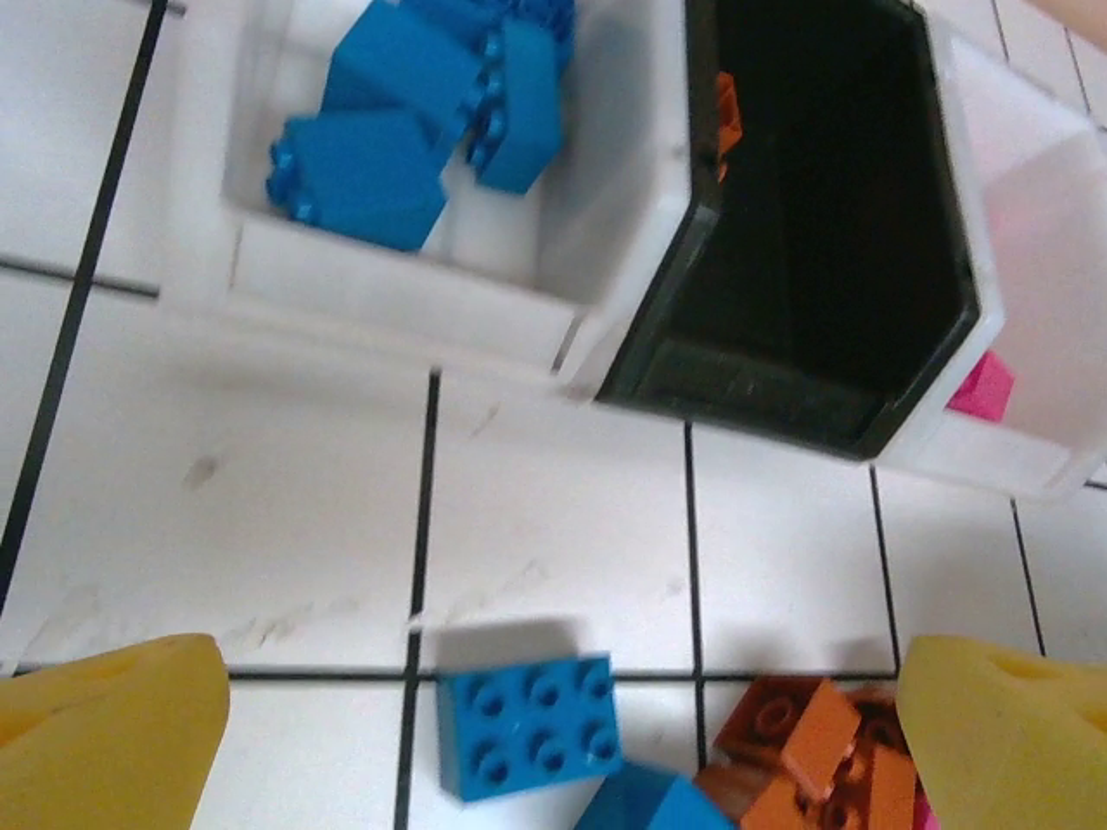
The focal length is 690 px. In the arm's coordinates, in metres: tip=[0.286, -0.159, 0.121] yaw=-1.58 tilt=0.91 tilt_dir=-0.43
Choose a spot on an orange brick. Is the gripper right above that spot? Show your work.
Orange brick: pixel (824, 734)
Spot straight below the gripper: (366, 666)
Gap right in the picture ≈ 0.134 m
Gap up in the picture ≈ -0.020 m
Picture right, in the arm's axes = (cos(yaw), sin(yaw)) = (cos(-1.58), sin(-1.58)) = (-0.009, -1.000)
Picture up, in the arm's axes = (-sin(yaw), cos(yaw)) = (1.000, -0.009)
Move = gap right × picture right + gap up × picture up = 0.134 × (-0.009, -1.000) + (-0.020) × (1.000, -0.009) = (-0.021, -0.134) m
New position = tip + move = (0.286, -0.159) + (-0.021, -0.134) = (0.265, -0.293) m
Distance to move = √((-0.021)² + (-0.134)²) = 0.136 m
Lined up (within 0.02 m)? 0.136 ≥ 0.02, so no
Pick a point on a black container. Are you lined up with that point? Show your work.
Black container: pixel (801, 327)
Spot straight below the gripper: (366, 666)
Gap right in the picture ≈ 0.171 m
Gap up in the picture ≈ 0.139 m
Picture right, in the arm's axes = (cos(yaw), sin(yaw)) = (cos(-1.58), sin(-1.58)) = (-0.009, -1.000)
Picture up, in the arm's axes = (-sin(yaw), cos(yaw)) = (1.000, -0.009)
Move = gap right × picture right + gap up × picture up = 0.171 × (-0.009, -1.000) + 0.139 × (1.000, -0.009) = (0.137, -0.172) m
New position = tip + move = (0.286, -0.159) + (0.137, -0.172) = (0.423, -0.331) m
Distance to move = √(0.137² + (-0.172)²) = 0.220 m
Lined up (within 0.02 m)? 0.220 ≥ 0.02, so no
